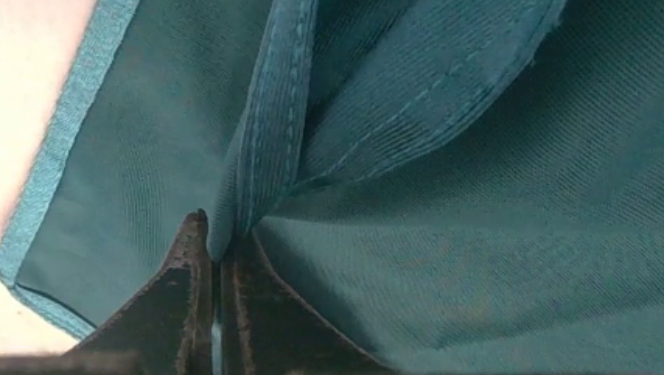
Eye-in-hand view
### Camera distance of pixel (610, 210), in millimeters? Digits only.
132

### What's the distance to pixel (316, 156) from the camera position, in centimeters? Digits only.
13.7

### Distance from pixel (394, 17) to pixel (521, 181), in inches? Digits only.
1.5

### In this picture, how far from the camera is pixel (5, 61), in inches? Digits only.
6.3

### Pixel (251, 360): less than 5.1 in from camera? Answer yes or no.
Yes.

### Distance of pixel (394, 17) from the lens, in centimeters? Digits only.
12.5

